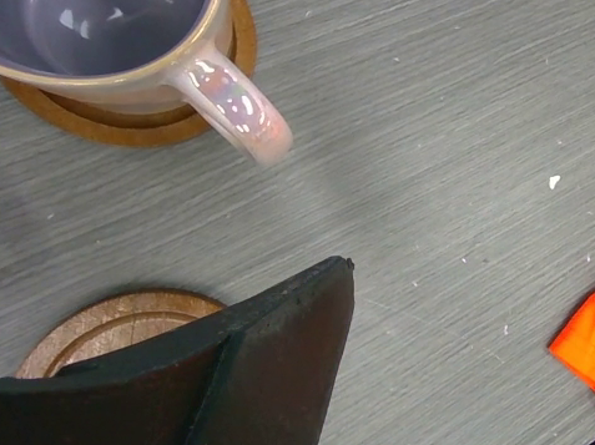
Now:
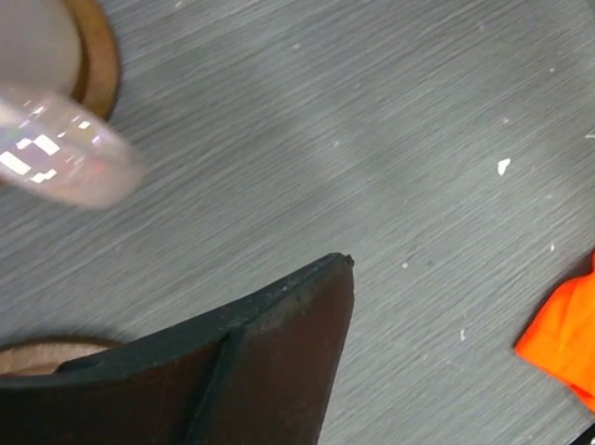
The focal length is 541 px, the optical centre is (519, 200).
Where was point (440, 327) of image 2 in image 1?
[488, 320]
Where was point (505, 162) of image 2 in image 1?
[556, 178]
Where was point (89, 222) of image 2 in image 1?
[208, 190]
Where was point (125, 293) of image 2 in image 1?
[227, 257]
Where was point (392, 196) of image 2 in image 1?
[460, 197]
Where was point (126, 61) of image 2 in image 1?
[260, 56]
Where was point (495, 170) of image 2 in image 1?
[547, 184]
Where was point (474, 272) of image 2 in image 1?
[521, 273]
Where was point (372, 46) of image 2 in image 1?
[457, 66]
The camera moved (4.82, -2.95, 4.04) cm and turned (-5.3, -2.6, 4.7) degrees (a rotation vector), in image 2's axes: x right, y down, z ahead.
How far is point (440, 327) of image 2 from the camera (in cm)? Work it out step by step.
Match in image 1: (488, 320)
Lens distortion: small
With the camera's turn undone = (488, 320) rotated by (5.3, 2.6, -4.7) degrees = (521, 269)
Shift in x = 521 - 440 = 81 px
Pixels from centre = 521 - 519 = 2 px
Depth = (focal length * move right - pixels from centre * move ahead) / shift = (541 * 4.82 - 2 * 4.04) / 81 = (2607.62 - 8.08) / 81 = 2599.54 / 81 = 32.1 cm
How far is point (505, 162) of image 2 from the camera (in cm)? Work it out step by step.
Match in image 1: (556, 178)
Lens distortion: small
With the camera's turn undone = (556, 178) rotated by (5.3, 2.6, -4.7) degrees = (577, 123)
Shift in x = 577 - 505 = 72 px
Pixels from centre = 577 - 519 = 58 px
Depth = (focal length * move right - pixels from centre * move ahead) / shift = (541 * 4.82 - 58 * 4.04) / 72 = (2607.62 - 234.32) / 72 = 2373.3 / 72 = 33.0 cm
